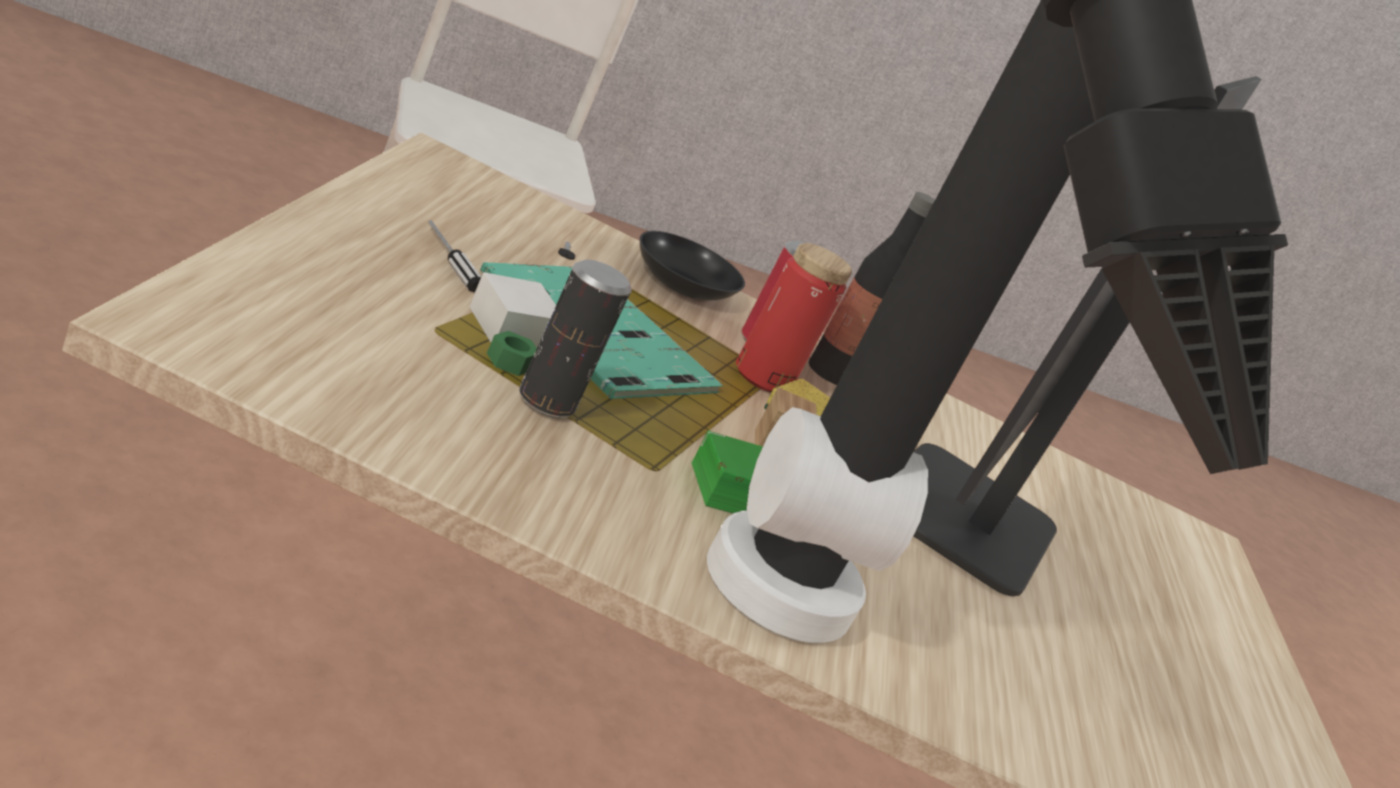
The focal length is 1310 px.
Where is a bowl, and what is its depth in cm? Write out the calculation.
Position in the image: (689, 266)
Endpoints: (639, 243), (737, 292)
Apparent span = √((737 − 639)² + (292 − 243)²) = 110 px
True span ≈ 12.9 cm
Depth = focal length × true span / apparent span = 1310 × 12.9 / 110 = 153.6 cm
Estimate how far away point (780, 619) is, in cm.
99.2
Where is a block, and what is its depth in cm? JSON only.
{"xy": [512, 306], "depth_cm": 119.9}
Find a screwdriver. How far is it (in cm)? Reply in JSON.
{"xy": [459, 263], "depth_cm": 129.4}
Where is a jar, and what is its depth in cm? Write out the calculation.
Position in the image: (793, 317)
Endpoints: (757, 387), (829, 251)
Apparent span = √((829 − 757)² + (387 − 251)²) = 154 px
True span ≈ 16.0 cm
Depth = focal length × true span / apparent span = 1310 × 16.0 / 154 = 136.1 cm
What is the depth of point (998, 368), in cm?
460.4
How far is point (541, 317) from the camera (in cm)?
120.8
